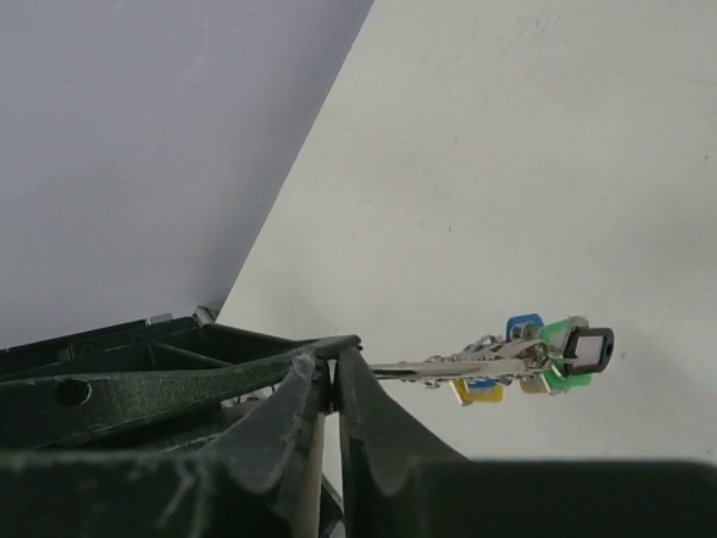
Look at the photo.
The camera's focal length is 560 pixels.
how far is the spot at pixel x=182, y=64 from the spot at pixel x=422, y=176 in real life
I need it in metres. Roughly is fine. 0.33
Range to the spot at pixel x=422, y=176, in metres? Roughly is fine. 0.57
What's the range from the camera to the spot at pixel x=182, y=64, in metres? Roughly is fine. 0.67
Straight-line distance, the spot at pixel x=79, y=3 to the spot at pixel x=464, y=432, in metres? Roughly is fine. 0.58
